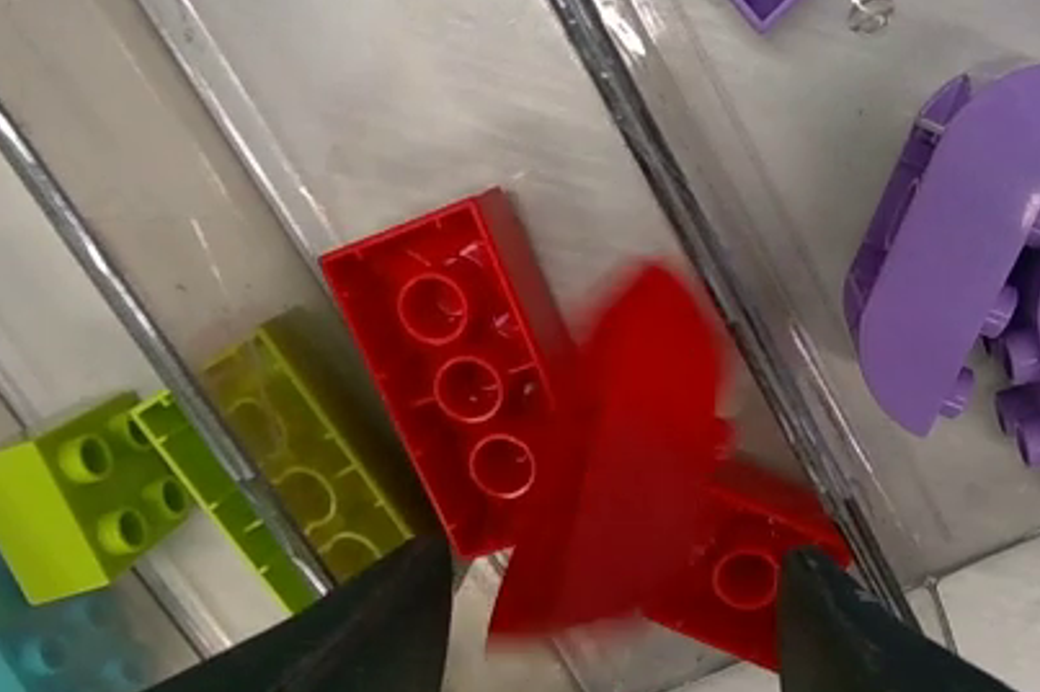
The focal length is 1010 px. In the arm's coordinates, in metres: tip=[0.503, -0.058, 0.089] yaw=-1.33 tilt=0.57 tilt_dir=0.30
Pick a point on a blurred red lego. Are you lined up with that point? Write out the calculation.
Blurred red lego: pixel (630, 460)
Where the gripper would land: (619, 485)
Error right in the image ≈ 0.002 m
Error up in the image ≈ 0.005 m
Image right, in the arm's axes = (cos(yaw), sin(yaw)) = (cos(-1.33), sin(-1.33)) = (0.238, -0.971)
Image up, in the arm's axes = (-sin(yaw), cos(yaw)) = (0.971, 0.238)
Move = error right × image right + error up × image up = 0.002 × (0.238, -0.971) + 0.005 × (0.971, 0.238) = (0.005, -0.001) m
Goal = tip + move = (0.503, -0.058) + (0.005, -0.001) = (0.508, -0.059) m
Length of the move = √(0.005² + (-0.001)²) = 0.005 m
Lined up (within 0.02 m)? 0.005 < 0.02, so yes
